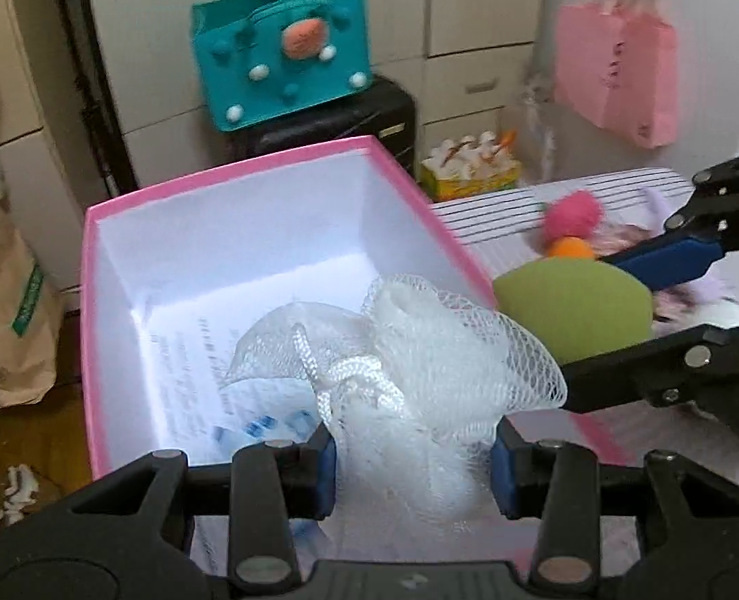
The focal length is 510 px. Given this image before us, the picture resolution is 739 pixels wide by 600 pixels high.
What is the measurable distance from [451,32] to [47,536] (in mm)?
1247

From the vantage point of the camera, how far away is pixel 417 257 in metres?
0.329

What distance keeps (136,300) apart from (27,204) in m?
0.916

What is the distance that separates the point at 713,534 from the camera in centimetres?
5.7

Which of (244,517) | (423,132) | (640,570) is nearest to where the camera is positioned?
(640,570)

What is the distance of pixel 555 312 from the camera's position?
0.493 feet

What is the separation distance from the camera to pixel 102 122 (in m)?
1.035

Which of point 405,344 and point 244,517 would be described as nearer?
point 244,517

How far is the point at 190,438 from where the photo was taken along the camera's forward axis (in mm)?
310

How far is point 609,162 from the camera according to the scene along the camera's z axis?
1112mm

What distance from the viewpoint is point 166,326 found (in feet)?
1.219

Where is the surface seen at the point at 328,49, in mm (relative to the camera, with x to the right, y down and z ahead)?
(-75, -421, 796)

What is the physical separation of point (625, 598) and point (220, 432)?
280mm

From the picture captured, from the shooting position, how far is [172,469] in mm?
94

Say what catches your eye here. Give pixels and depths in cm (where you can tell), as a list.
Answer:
- pink box (96, 317): 25.8 cm
- white mesh bath pouf (433, 358)
- printed sheet (192, 344): 36.1 cm
- orange toy (571, 248)
- pink pompom (574, 213): 39.0 cm

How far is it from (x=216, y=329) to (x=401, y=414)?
0.269m

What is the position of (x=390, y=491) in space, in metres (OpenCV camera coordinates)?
(0.005, 0.049, 0.125)

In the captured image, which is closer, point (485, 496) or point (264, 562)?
point (264, 562)
